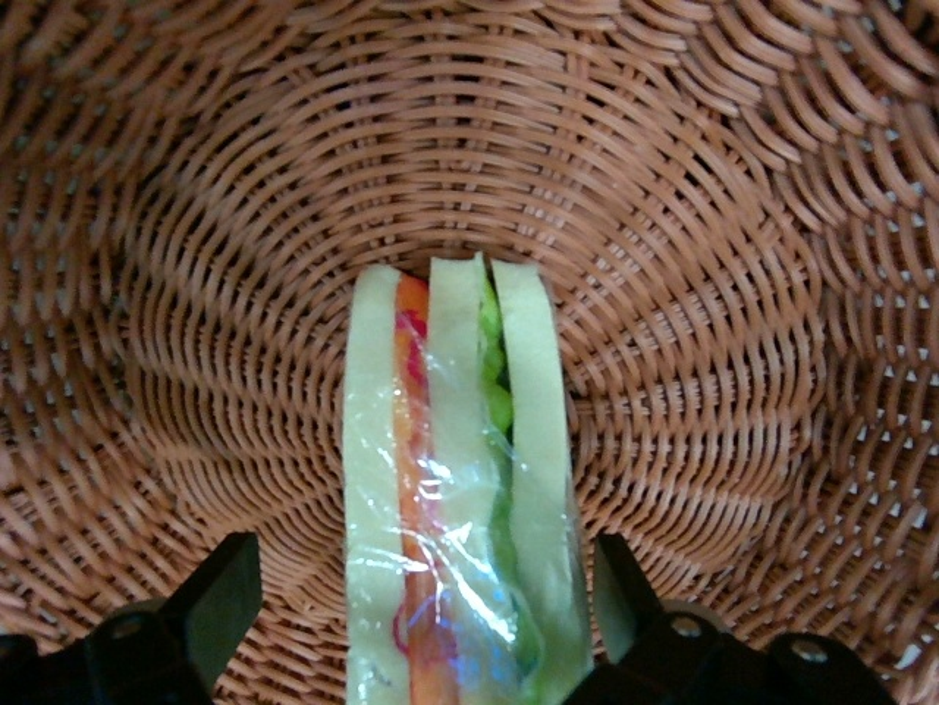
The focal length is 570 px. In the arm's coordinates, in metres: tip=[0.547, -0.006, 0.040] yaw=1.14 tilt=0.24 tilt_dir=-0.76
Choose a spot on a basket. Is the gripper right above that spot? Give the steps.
Basket: pixel (704, 221)
Where the gripper would land: (431, 542)
Error right in the image ≈ 0.071 m
Error up in the image ≈ 0.088 m
Image right, in the arm's axes = (cos(yaw), sin(yaw)) = (cos(1.14), sin(1.14)) = (0.418, 0.909)
Image up, in the arm's axes = (-sin(yaw), cos(yaw)) = (-0.909, 0.418)
Move = error right · image right + error up · image up = 0.071 · (0.418, 0.909) + 0.088 · (-0.909, 0.418) = (-0.050, 0.101) m
Target = tip + move = (0.547, -0.006) + (-0.050, 0.101) = (0.497, 0.095) m
Length of the move = √((-0.050)² + 0.101²) = 0.113 m
Lined up (within 0.02 m)? 0.113 ≥ 0.02, so no
